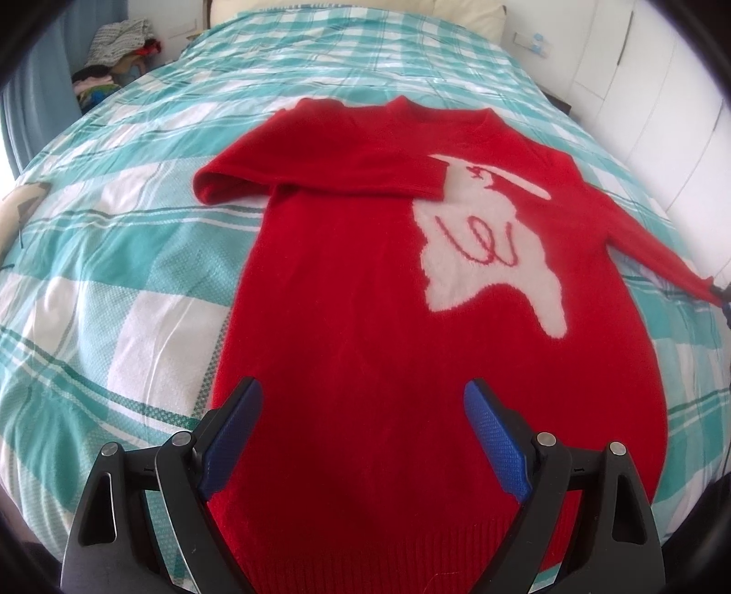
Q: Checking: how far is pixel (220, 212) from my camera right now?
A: The depth is 20 cm.
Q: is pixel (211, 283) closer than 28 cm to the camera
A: yes
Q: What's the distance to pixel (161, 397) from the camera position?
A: It's about 12 cm away.
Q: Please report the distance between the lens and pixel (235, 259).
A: About 18 cm from the camera.
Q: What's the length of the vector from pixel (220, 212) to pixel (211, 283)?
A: ~8 cm
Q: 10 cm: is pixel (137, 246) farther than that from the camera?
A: yes
